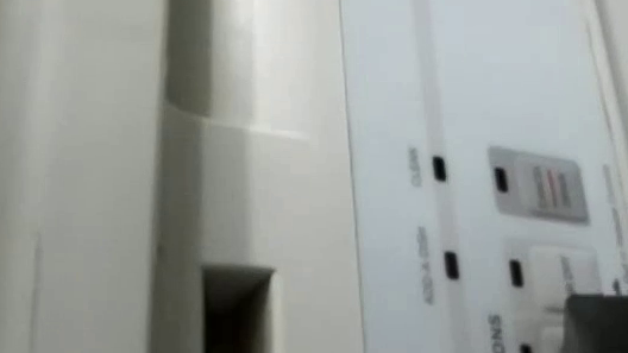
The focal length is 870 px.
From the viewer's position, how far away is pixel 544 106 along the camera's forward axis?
0.201m

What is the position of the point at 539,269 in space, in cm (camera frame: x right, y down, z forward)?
(4.7, 1.9, 17.6)

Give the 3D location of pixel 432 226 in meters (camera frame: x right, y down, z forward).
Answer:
(0.023, 0.010, 0.171)

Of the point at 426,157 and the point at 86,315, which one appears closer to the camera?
the point at 86,315

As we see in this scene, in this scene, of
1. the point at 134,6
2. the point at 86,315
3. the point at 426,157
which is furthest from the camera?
the point at 426,157

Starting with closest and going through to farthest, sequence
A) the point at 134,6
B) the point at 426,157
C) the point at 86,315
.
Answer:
the point at 86,315 → the point at 134,6 → the point at 426,157

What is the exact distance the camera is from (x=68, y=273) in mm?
121

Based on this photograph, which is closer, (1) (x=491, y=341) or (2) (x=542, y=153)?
(1) (x=491, y=341)

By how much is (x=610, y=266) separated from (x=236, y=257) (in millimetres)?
84

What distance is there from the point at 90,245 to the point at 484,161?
9.1 cm

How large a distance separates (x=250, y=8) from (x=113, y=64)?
0.048m

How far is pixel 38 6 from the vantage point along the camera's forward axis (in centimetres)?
14.0

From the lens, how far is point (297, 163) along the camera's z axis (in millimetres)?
167

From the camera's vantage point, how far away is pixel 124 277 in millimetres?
125

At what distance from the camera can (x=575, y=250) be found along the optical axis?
0.598ft

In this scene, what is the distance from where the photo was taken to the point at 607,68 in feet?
0.717

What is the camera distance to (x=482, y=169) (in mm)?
184

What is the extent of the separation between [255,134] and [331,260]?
28mm

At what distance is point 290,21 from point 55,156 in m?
0.070

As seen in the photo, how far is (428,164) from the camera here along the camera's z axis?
0.587 feet

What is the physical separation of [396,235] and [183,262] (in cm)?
4.2

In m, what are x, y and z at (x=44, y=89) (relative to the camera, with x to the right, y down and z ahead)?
(-0.037, -0.012, 0.133)

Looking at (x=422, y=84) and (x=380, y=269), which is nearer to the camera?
(x=380, y=269)
